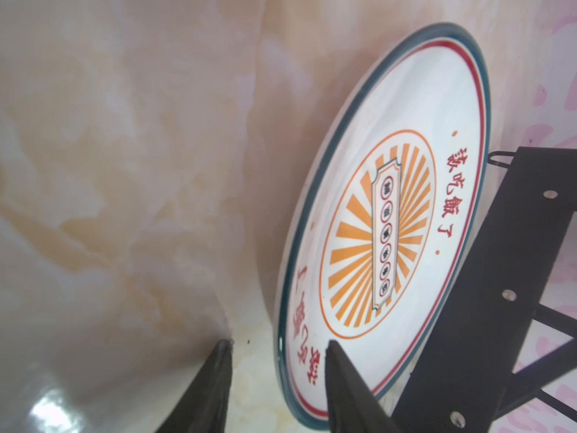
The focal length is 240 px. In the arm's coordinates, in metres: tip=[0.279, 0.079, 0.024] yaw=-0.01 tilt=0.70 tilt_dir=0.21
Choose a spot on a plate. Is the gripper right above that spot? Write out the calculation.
Plate: at (383, 218)
Going straight down, the gripper lands at: (278, 352)
Gap right in the image ~ 0.087 m
Gap up in the image ~ 0.031 m
Image right, in the arm's axes = (cos(yaw), sin(yaw)) = (cos(-0.01), sin(-0.01)) = (1.000, -0.010)
Image up, in the arm's axes = (-sin(yaw), cos(yaw)) = (0.010, 1.000)
Move = gap right * image right + gap up * image up = 0.087 * (1.000, -0.010) + 0.031 * (0.010, 1.000) = (0.087, 0.030) m
Target = tip + move = (0.279, 0.079) + (0.087, 0.030) = (0.366, 0.109) m
Length of the move = sqrt(0.087**2 + 0.030**2) = 0.092 m
Lined up (within 0.02 m)? 0.092 >= 0.02, so no
